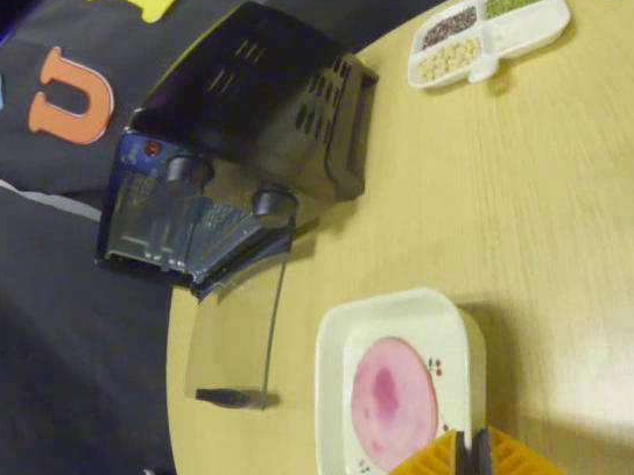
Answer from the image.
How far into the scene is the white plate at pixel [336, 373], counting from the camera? 231 mm.
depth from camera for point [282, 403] 348 mm.
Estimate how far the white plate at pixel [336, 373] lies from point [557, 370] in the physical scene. 140 mm.
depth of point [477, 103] 255 mm.
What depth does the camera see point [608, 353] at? 122 mm.
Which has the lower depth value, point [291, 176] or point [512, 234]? Point [512, 234].
